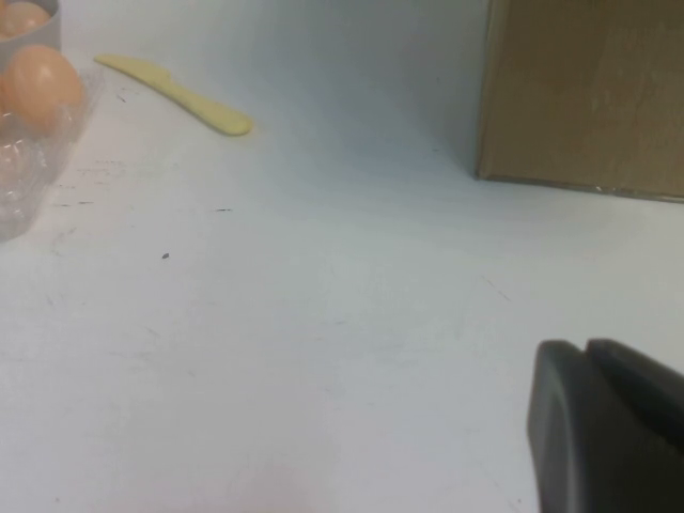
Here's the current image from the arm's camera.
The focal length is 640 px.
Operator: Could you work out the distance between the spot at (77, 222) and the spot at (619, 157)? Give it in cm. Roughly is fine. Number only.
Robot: 29
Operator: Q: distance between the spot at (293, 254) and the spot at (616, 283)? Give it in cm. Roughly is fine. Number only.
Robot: 16
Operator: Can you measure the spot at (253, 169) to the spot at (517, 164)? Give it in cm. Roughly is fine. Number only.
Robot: 15
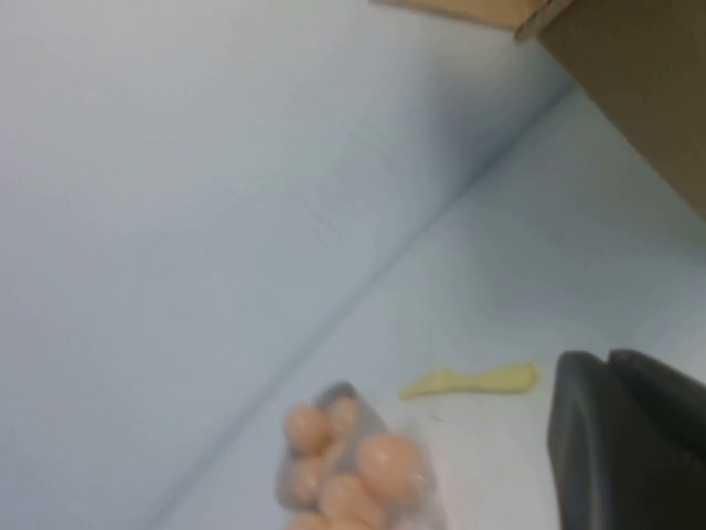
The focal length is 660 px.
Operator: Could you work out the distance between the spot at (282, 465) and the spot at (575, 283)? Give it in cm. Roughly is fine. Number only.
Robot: 34
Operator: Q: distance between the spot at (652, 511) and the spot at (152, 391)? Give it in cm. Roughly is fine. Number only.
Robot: 78
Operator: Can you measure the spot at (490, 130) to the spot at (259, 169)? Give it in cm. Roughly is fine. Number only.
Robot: 26
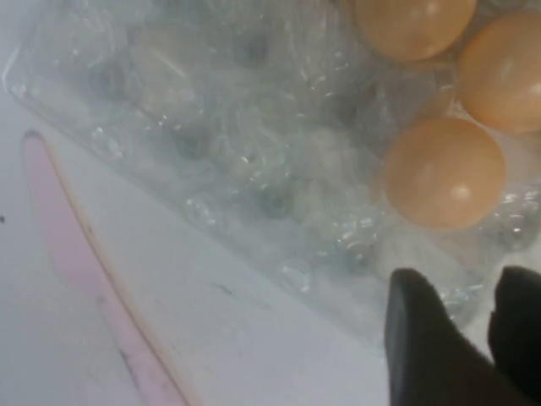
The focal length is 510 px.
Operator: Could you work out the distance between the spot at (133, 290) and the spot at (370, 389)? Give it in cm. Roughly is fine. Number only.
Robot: 13
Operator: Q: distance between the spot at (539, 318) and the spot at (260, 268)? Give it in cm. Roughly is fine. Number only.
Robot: 16
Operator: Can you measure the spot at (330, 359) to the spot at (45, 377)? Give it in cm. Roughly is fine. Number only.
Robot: 15
